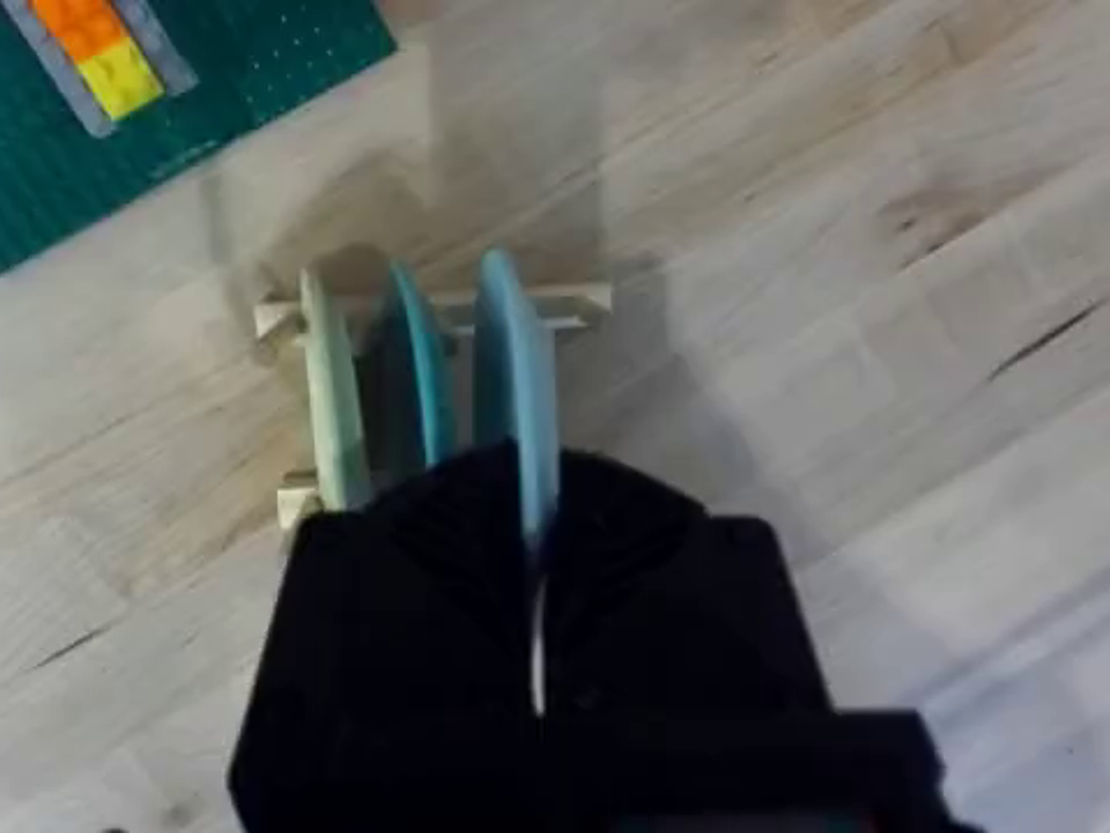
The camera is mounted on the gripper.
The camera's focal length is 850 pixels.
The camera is 31 cm above the work surface.
